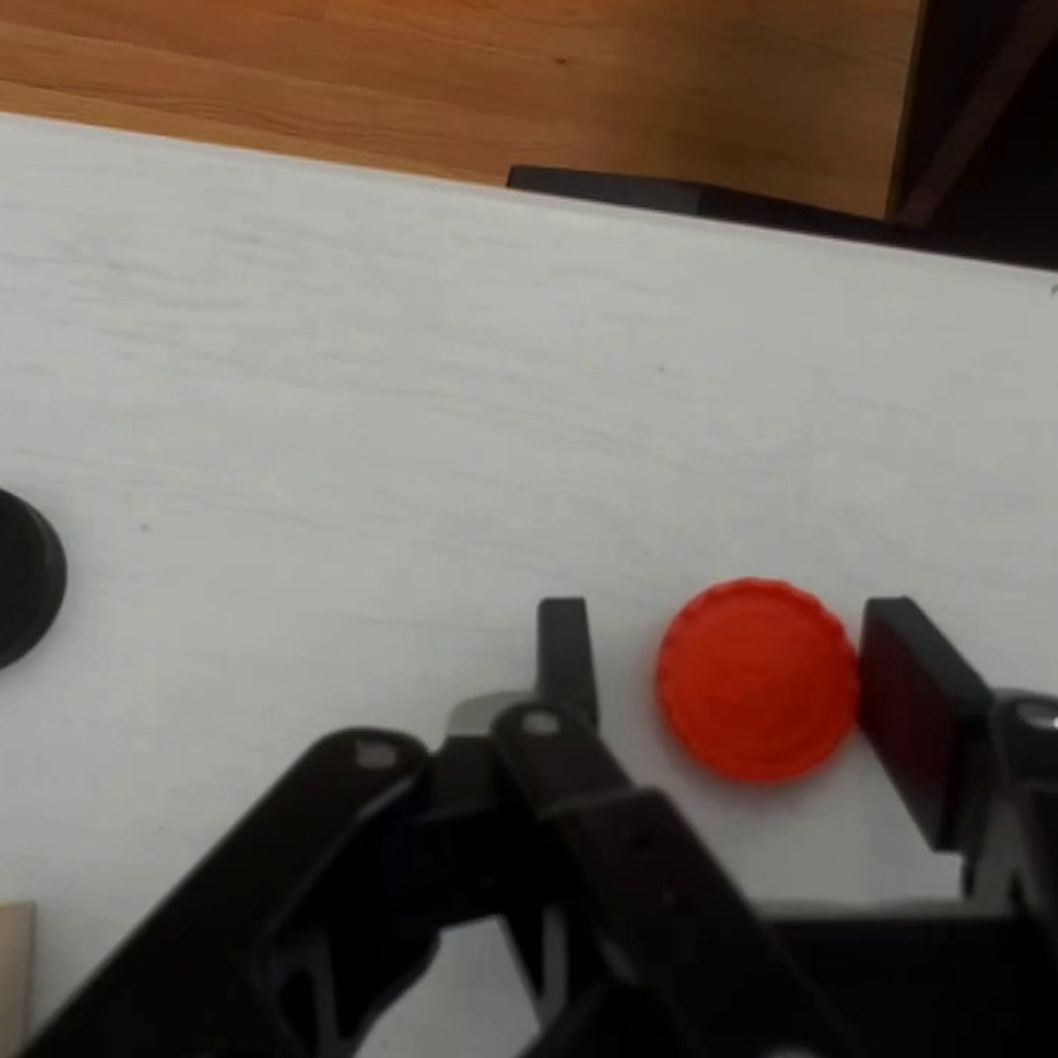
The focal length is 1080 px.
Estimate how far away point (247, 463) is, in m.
0.182
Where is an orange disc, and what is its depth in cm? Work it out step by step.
Location: (757, 659)
Opposite edges: (756, 579), (756, 781)
Apparent span = 781 − 579 = 202 px
Real span ≈ 3.2 cm
Depth = focal length × real span ÷ apparent span = 1080 × 3.2 ÷ 202 = 17.1 cm
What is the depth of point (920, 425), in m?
0.185
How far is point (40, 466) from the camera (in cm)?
18.1
